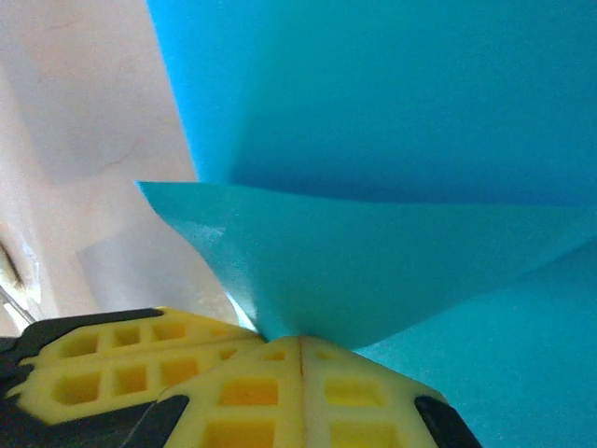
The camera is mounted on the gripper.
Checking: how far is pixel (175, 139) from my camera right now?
10.3 cm.
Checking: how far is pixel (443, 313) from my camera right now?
6.9 cm.
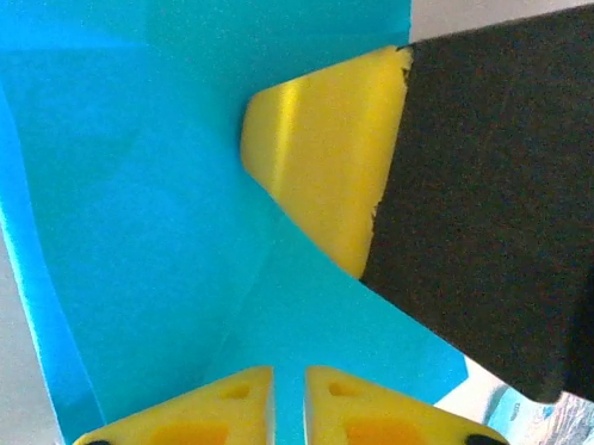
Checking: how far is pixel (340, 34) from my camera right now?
10.5 cm.
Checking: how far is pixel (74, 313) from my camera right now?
8.5 cm.
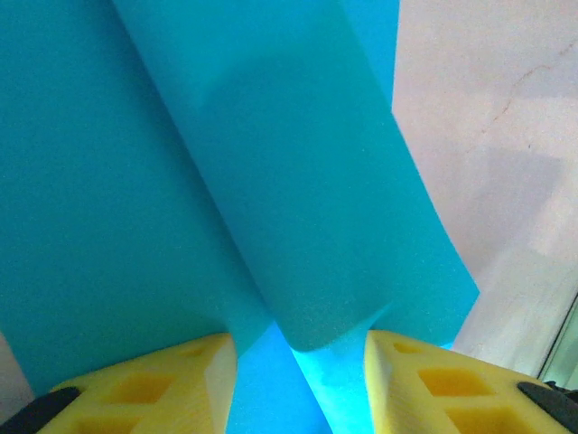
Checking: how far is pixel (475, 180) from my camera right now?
15.3 cm.
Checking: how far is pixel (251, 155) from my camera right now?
7.2 cm.
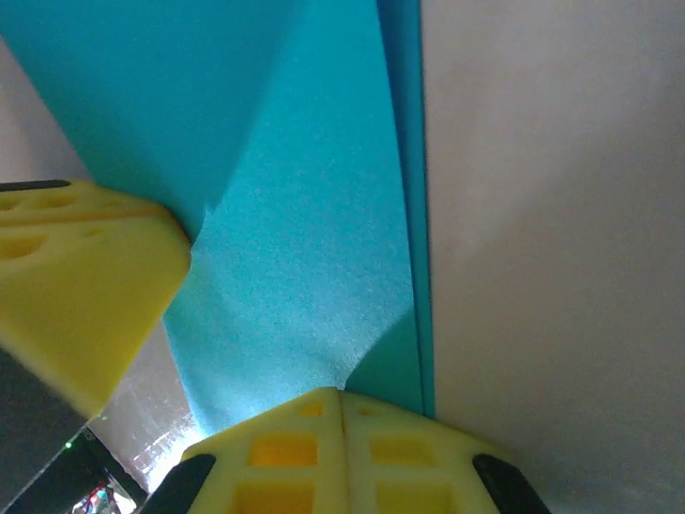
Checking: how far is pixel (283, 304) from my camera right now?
9.1 cm.
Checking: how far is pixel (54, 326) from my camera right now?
7.8 cm.
